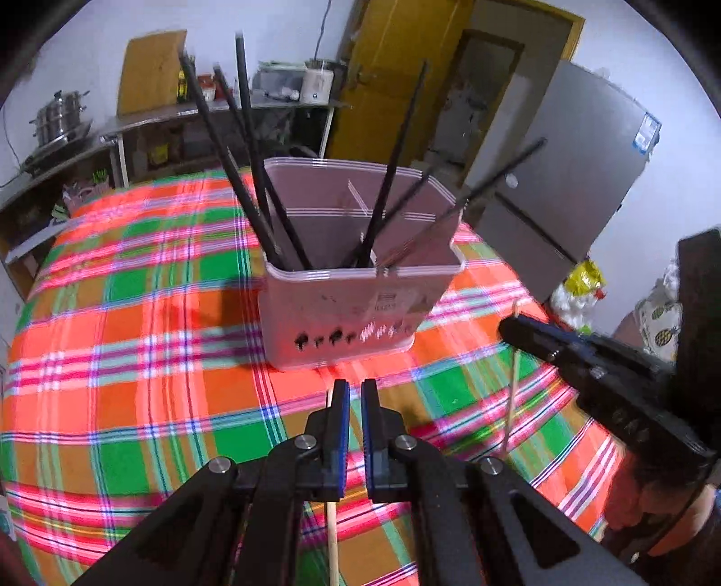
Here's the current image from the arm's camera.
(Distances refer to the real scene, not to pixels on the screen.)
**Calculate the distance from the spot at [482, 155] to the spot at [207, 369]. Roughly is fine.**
~323 centimeters.

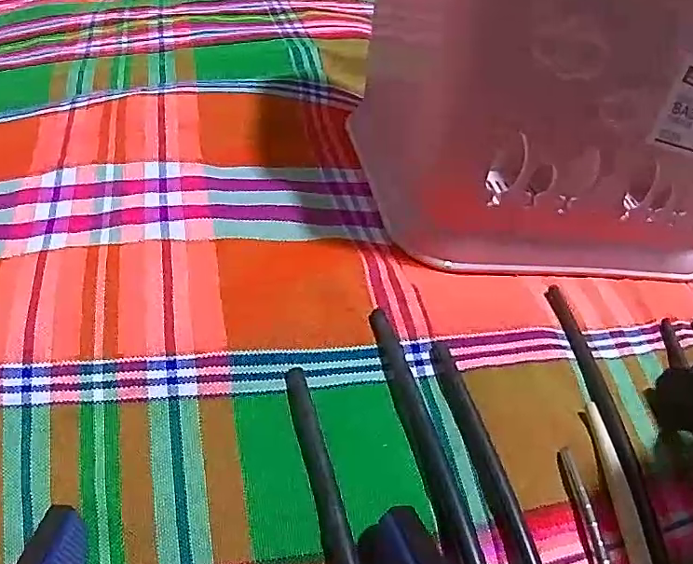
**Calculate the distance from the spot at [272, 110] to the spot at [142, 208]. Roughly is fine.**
~8 centimeters.

